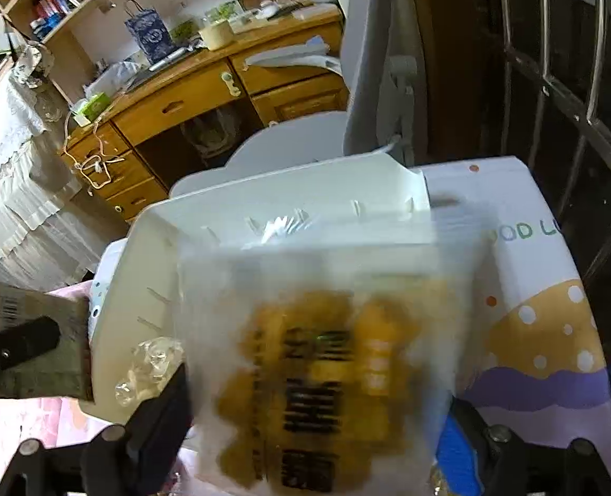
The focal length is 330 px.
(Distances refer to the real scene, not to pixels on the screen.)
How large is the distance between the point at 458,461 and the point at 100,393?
1.038ft

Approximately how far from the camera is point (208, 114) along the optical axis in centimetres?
136.2

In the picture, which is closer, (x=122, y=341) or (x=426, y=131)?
(x=122, y=341)

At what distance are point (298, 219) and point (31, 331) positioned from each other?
0.273m

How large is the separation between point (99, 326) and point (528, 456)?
0.344 meters

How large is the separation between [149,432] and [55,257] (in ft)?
5.926

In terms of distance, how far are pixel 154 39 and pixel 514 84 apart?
125.8 centimetres

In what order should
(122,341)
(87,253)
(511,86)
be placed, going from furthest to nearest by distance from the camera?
(87,253) > (511,86) > (122,341)

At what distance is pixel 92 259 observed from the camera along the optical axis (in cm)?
138.3

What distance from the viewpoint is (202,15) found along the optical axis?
42.67 inches

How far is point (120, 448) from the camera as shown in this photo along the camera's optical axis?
2.36 inches

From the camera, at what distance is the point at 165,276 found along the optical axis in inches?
14.59

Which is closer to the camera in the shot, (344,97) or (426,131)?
(426,131)

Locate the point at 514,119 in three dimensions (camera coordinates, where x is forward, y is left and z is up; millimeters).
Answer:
(476, -384, 250)

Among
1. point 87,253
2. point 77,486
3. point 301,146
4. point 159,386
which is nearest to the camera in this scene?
point 77,486

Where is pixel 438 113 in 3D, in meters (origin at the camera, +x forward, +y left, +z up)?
(0.669, -0.309, 0.323)

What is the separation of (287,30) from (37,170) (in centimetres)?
113.9

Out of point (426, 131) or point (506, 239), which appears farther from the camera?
point (426, 131)

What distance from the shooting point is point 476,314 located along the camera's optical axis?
9.64 inches

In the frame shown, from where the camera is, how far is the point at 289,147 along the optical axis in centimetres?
80.9

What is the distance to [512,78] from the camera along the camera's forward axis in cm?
42.1

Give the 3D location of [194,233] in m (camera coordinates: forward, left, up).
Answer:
(0.381, 0.136, 0.020)

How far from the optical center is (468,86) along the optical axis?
1.918 ft
